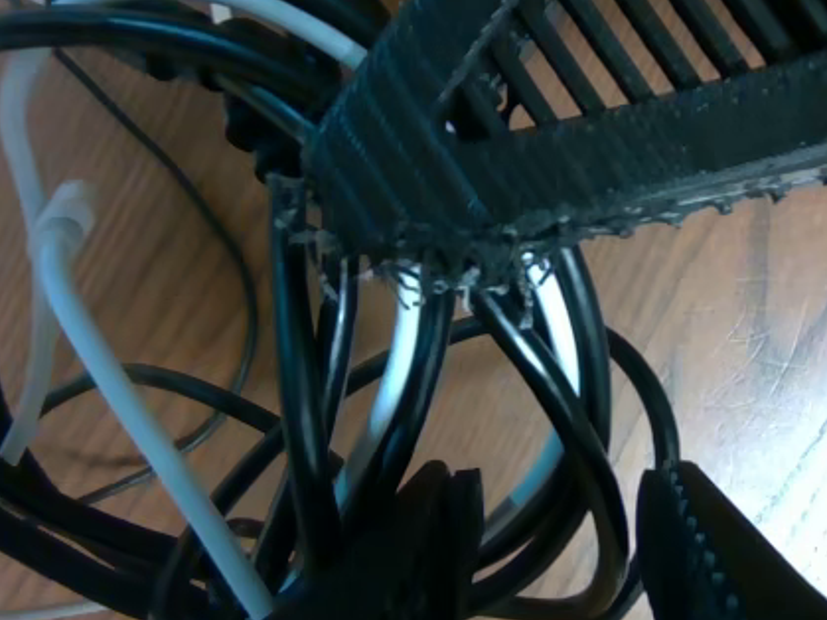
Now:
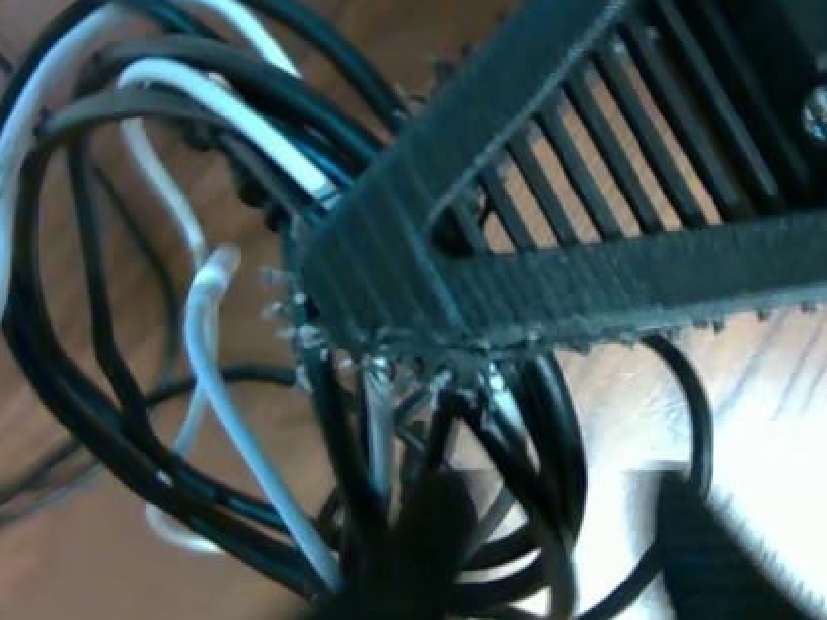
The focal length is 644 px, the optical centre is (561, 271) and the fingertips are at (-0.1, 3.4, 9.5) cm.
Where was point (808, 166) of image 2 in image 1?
out of view
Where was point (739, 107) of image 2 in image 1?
out of view
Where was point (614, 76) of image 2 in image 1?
out of view
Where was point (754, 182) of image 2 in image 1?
[805, 19]
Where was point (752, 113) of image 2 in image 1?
out of view
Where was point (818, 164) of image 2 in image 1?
out of view
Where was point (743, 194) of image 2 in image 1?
[792, 35]
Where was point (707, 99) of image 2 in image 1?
out of view
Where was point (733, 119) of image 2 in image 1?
out of view
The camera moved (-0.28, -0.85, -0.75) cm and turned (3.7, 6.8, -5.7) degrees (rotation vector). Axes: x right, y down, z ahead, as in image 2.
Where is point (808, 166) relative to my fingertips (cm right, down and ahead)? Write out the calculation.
Same point in image 1: out of view, so can't triangulate
Depth by eye ≈ 7.7 cm
Right of the camera = (x - centre x) × depth / focal length = (808 - 561) × 7.7 / 644 = 3.0 cm
Down from the camera = (y - centre y) × depth / focal length = (166 - 271) × 7.7 / 644 = -1.3 cm
From the fingertips = (right, down, depth) - fingertips = (3.0, -1.3, 7.7) - (-0.1, 3.4, 9.5) = (3.1, -4.7, -1.8) cm
Between the fingers? no
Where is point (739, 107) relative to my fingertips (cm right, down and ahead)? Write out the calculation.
Same point in image 1: out of view, so can't triangulate
Depth by eye ≈ 7.9 cm
Right of the camera = (x - centre x) × depth / focal length = (739 - 561) × 7.9 / 644 = 2.2 cm
Down from the camera = (y - centre y) × depth / focal length = (107 - 271) × 7.9 / 644 = -2.0 cm
From the fingertips = (right, down, depth) - fingertips = (2.2, -2.0, 7.9) - (-0.1, 3.4, 9.5) = (2.3, -5.4, -1.6) cm
Between the fingers? no
